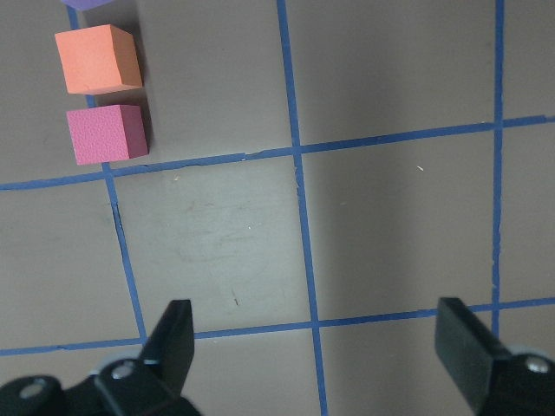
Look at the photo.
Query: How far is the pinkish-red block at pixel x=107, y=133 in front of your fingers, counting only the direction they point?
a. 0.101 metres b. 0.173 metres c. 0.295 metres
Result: c.
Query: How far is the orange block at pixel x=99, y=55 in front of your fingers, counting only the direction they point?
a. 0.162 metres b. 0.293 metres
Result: b.
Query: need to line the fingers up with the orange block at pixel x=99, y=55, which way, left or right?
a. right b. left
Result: b.
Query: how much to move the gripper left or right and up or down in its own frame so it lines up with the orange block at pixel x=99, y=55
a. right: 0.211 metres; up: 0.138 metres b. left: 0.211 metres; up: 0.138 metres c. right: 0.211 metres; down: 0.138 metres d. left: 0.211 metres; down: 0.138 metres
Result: b.
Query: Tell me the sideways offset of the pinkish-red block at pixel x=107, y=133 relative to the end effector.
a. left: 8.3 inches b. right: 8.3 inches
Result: a.
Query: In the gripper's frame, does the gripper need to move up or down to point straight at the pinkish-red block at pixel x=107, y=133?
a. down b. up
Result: b.
